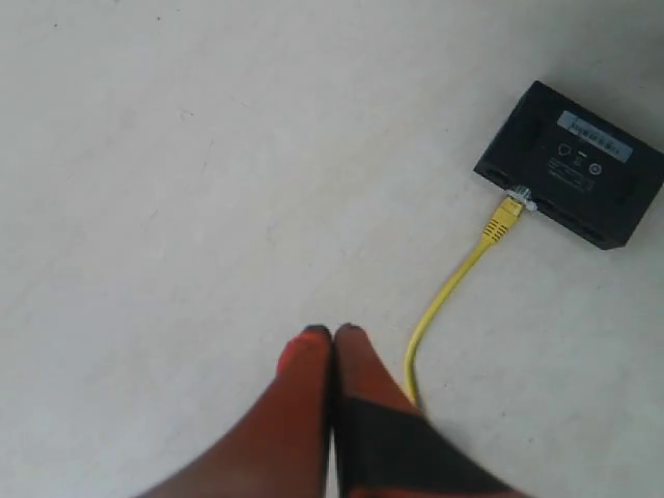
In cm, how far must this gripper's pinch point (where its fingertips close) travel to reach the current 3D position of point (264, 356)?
16.9

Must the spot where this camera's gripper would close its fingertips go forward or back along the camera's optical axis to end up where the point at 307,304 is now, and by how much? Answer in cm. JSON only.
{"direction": "forward", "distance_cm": 16.2}

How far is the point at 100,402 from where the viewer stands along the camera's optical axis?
11.00 inches

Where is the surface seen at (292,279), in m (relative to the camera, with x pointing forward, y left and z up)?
(0.284, 0.021, -0.030)

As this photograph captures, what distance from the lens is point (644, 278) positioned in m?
0.276

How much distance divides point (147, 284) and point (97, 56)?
0.469 ft

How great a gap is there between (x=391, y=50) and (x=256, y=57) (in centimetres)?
8.0

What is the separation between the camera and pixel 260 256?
288 millimetres

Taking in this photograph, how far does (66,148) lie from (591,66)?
307 mm

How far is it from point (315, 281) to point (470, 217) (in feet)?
0.306

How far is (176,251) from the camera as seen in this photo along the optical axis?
0.291m

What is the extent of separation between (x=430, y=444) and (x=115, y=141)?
0.282 meters

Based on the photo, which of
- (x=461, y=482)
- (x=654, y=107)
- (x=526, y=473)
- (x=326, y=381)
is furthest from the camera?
(x=654, y=107)

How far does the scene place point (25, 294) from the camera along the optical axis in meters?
0.291

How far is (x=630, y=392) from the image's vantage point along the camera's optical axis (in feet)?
0.880

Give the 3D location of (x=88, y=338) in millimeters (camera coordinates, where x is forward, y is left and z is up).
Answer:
(285, 134, -62)

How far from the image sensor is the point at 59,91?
0.309 m

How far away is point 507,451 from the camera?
26.6cm

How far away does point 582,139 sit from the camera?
0.851ft

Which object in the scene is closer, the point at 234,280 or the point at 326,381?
the point at 326,381

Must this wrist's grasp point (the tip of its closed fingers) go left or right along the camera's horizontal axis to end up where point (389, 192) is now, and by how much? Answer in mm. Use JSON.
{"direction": "right", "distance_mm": 32}

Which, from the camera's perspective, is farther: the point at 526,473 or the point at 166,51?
the point at 166,51

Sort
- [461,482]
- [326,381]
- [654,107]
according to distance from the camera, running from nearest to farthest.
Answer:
[461,482], [326,381], [654,107]

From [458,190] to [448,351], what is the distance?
0.088 m

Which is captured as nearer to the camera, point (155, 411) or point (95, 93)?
point (155, 411)

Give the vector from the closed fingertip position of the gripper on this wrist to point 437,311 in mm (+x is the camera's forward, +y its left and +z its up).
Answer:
(158, -56, -15)

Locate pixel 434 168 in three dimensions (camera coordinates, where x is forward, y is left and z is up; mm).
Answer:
(290, -59, 33)
